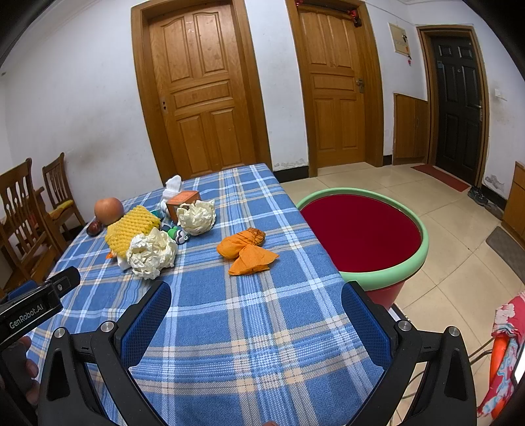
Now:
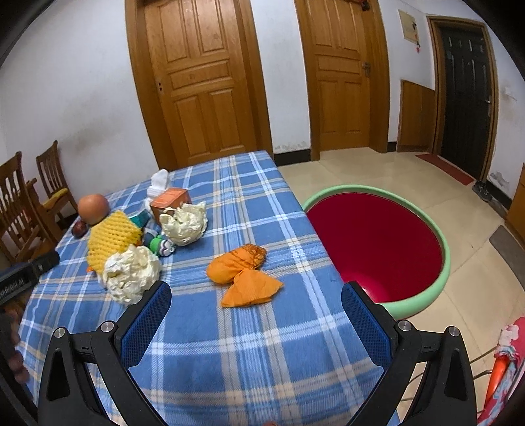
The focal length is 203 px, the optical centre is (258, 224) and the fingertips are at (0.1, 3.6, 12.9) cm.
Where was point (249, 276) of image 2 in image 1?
[251, 250]
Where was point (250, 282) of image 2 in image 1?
[252, 254]
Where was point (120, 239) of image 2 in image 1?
[142, 226]
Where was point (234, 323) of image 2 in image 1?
[239, 286]
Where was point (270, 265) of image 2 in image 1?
[269, 245]
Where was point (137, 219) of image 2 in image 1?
[155, 213]
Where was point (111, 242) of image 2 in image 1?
[133, 229]
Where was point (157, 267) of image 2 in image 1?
[174, 249]
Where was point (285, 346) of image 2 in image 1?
[281, 302]
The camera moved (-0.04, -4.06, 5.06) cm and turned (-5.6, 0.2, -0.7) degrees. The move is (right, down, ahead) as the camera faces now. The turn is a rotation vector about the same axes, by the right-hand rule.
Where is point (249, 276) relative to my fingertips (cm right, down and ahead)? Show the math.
Match in image 1: (251, 250)
Lens distortion: small
Without the rotation = (251, 250) rotated by (5.6, -0.2, 0.7) degrees = (250, 230)
Parallax in y = 230 - 276 = -46 px
Pixels from centre = 230 - 224 = 6 px
Depth = (focal length * move down - pixels from centre * move ahead) / parallax = (203 * (-4.06) - 6 * 5.06) / (-46) = (-824.18 - 30.36) / (-46) = -854.54 / (-46) = 18.6 cm
Right of the camera ~ -0.9 cm
Down from the camera ~ 4.9 cm
Offset = (right, down, depth) - fingertips = (-0.9, 4.9, 18.6) - (0.1, 3.6, 12.9) = (-1.0, 1.3, 5.7) cm
Would closing now pinch that exact spot? no
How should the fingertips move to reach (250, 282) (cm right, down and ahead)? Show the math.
Match in image 1: (252, 254)
Lens distortion: small
Without the rotation = (252, 254) rotated by (5.6, -0.2, 0.7) degrees = (251, 234)
Parallax in y = 234 - 282 = -48 px
Pixels from centre = 234 - 224 = 10 px
Depth = (focal length * move down - pixels from centre * move ahead) / parallax = (203 * (-4.06) - 10 * 5.06) / (-48) = (-824.18 - 50.6) / (-48) = -874.78 / (-48) = 18.2 cm
Right of the camera ~ -0.7 cm
Down from the camera ~ 5.4 cm
Offset = (right, down, depth) - fingertips = (-0.7, 5.4, 18.2) - (0.1, 3.6, 12.9) = (-0.8, 1.8, 5.3) cm
Would closing now pinch that exact spot? no
